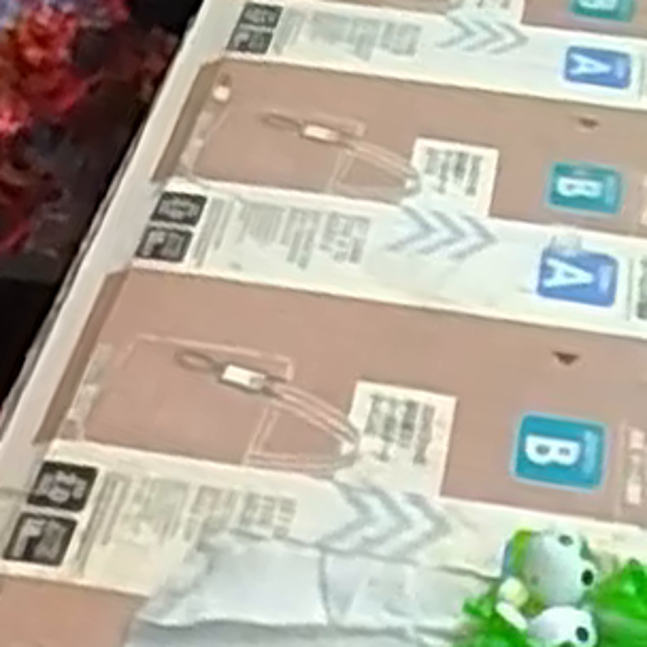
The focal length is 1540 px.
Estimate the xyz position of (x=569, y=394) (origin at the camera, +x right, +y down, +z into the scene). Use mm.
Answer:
(58, 17, 360)

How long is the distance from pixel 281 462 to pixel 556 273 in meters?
0.092

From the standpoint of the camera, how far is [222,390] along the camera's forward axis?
1.188 feet

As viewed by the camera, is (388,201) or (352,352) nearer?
(352,352)

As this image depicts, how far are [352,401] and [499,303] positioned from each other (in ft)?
0.164

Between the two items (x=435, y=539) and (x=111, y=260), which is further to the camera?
(x=111, y=260)

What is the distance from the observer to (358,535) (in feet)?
1.086

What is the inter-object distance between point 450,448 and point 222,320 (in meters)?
0.068

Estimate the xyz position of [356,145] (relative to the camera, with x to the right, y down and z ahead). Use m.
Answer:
(0.009, -0.050, 0.430)

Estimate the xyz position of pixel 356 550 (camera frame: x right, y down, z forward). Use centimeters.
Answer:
(0.7, 4.8, 32.8)

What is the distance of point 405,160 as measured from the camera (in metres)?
0.424

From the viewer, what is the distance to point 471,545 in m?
0.330

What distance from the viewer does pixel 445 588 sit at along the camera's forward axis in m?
0.319

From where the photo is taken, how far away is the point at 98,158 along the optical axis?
772mm

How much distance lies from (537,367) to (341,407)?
0.049 metres

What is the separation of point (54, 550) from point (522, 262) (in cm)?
14.0

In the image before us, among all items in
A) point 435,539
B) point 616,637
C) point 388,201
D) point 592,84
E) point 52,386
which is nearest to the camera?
point 616,637

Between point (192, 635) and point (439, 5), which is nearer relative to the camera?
point (192, 635)

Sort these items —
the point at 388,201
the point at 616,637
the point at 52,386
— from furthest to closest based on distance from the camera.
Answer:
1. the point at 388,201
2. the point at 52,386
3. the point at 616,637

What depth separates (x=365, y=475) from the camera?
343 mm

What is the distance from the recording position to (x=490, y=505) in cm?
33.6

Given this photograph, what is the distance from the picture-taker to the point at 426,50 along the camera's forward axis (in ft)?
1.540

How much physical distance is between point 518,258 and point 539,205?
0.94 inches
